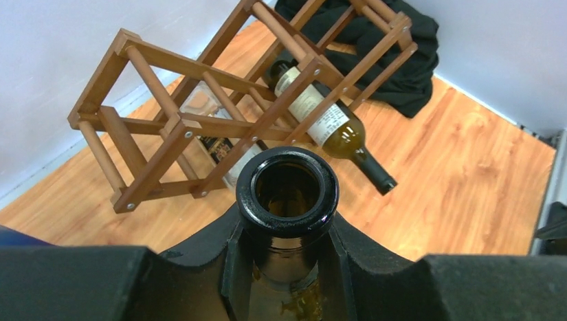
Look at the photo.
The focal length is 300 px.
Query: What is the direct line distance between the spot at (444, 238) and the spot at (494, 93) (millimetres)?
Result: Close to 428 mm.
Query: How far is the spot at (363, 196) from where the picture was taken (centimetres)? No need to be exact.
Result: About 51 cm from the camera.
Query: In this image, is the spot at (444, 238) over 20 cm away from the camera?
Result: yep
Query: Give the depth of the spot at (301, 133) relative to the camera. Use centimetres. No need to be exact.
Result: That's 44 cm.
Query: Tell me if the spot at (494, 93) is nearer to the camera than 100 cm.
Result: yep
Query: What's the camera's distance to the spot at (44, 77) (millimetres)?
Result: Maybe 396 mm.
